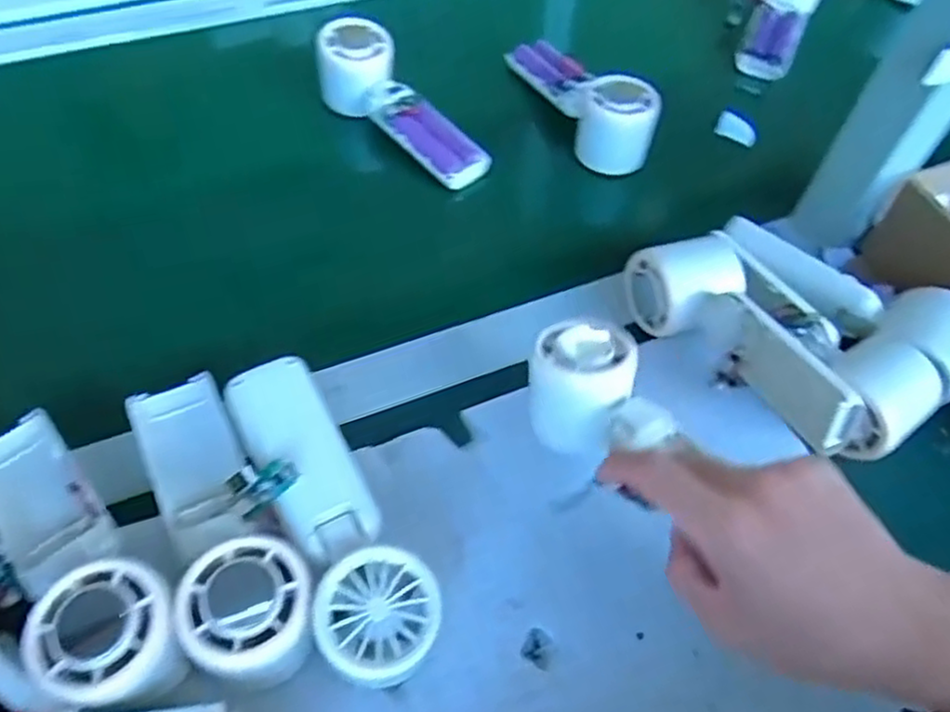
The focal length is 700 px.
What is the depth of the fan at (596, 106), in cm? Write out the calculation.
Opposite edges: (504, 59), (659, 120)
Physical size: about 13.6 cm
Size in pixels = sqrt((659 - 504)^2 + (120 - 59)^2) = 167 px
Distance from the camera = focal length * physical size / size in pixels = 700 * 13.6 / 167 = 57.0 cm
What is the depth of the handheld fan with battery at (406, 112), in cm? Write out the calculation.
Opposite edges: (323, 25), (459, 191)
Physical size: about 17.1 cm
Size in pixels = sqrt((459 - 323)^2 + (191 - 25)^2) = 215 px
Distance from the camera = focal length * physical size / size in pixels = 700 * 17.1 / 215 = 55.7 cm
